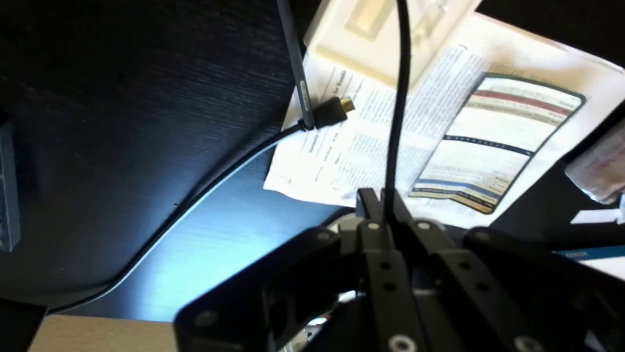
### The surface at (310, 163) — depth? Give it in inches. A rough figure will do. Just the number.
14

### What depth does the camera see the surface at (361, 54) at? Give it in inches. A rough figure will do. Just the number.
10

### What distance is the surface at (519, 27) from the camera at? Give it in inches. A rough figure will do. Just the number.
11

